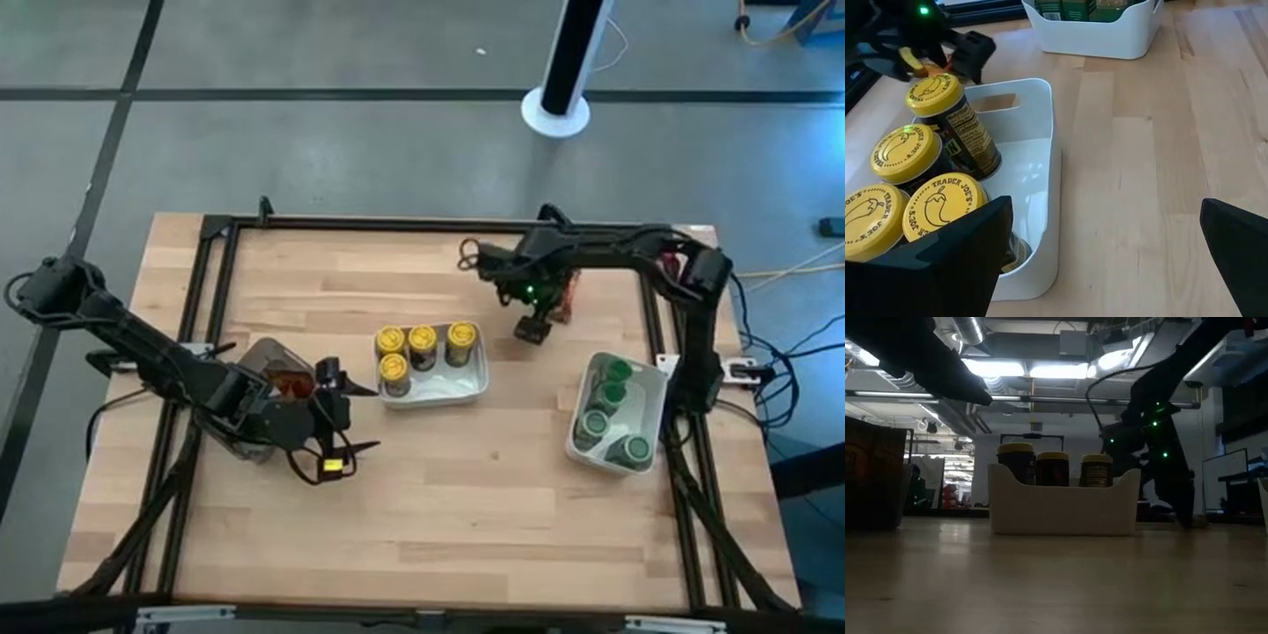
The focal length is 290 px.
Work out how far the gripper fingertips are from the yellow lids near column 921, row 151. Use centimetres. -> 14.8 cm.
